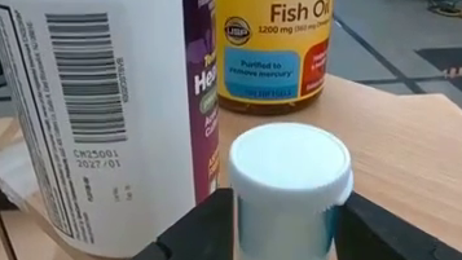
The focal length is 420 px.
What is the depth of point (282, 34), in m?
0.206
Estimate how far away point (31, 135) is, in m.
0.126
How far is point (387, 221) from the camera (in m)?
0.083
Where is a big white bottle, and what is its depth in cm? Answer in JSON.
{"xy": [89, 65], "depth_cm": 10.7}
